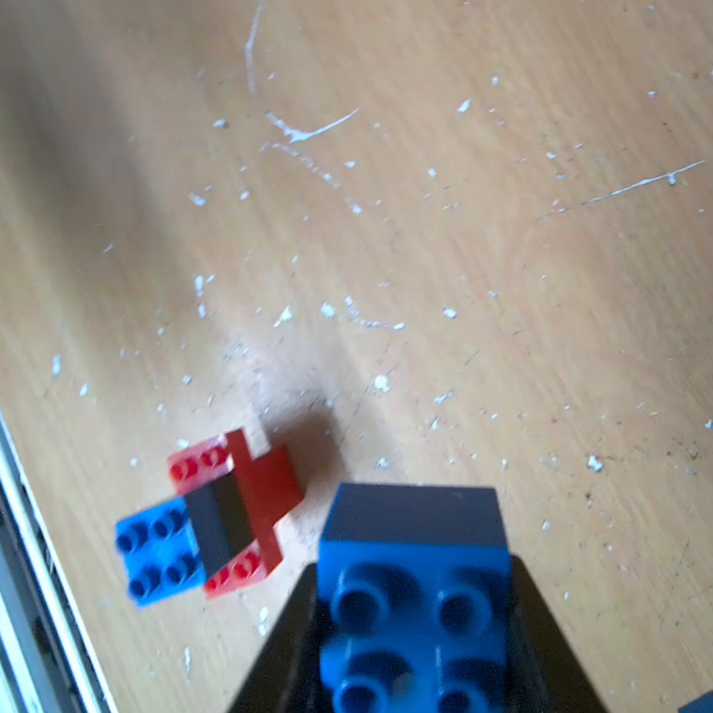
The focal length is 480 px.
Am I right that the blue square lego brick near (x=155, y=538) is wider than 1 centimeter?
Yep
